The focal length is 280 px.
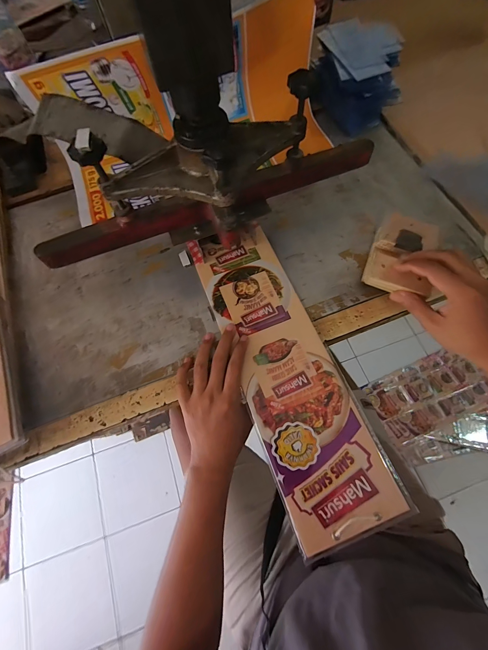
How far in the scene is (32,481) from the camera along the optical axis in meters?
1.189

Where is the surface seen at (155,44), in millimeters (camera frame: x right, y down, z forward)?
(-69, -218, 221)

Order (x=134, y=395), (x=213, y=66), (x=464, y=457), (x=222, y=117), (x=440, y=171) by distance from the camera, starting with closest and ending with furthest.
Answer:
(x=213, y=66) < (x=222, y=117) < (x=134, y=395) < (x=440, y=171) < (x=464, y=457)

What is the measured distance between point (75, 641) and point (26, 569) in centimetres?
36.1

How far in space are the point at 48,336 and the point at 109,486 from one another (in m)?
1.035

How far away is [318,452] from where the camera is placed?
339mm

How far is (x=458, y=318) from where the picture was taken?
1.089ft

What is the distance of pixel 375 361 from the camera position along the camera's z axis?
51.49 inches

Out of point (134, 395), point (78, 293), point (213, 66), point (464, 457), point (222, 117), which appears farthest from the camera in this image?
point (464, 457)

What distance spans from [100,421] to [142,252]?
0.264 meters

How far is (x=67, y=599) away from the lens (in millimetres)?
1145

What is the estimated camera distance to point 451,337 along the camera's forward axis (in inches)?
13.69

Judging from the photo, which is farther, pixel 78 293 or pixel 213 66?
pixel 78 293

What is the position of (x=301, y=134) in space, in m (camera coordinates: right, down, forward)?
(0.071, -0.236, 0.351)

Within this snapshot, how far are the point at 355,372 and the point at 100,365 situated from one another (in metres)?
1.176

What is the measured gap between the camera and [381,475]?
32.6 centimetres

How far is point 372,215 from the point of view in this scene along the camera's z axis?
467mm

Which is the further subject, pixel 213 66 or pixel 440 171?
pixel 440 171

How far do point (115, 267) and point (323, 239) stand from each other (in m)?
0.334

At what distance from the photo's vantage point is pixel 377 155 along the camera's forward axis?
1.706ft

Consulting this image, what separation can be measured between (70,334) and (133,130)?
0.951 ft

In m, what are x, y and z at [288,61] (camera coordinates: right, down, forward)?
(0.080, -0.474, 0.510)

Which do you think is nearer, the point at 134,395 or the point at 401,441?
the point at 134,395
